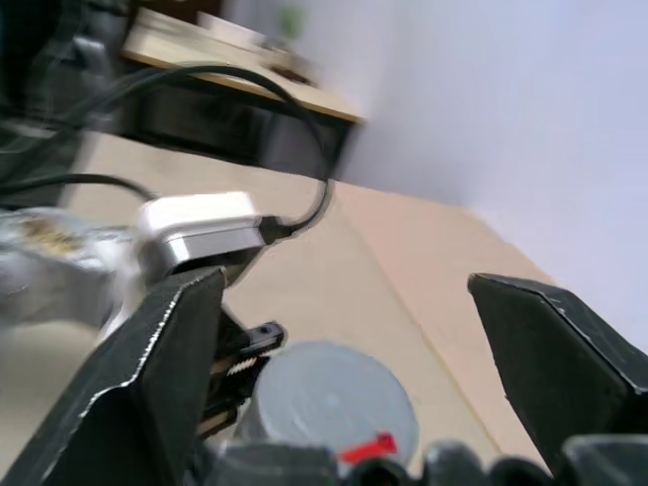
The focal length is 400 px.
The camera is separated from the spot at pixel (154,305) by 73 millimeters.
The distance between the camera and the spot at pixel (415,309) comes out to 484 millimeters.
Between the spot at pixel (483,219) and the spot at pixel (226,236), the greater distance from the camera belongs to the spot at pixel (483,219).
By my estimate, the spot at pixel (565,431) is 70 millimeters from the camera.
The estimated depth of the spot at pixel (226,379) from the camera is 222 millimeters.
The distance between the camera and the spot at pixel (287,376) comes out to 178 millimeters.
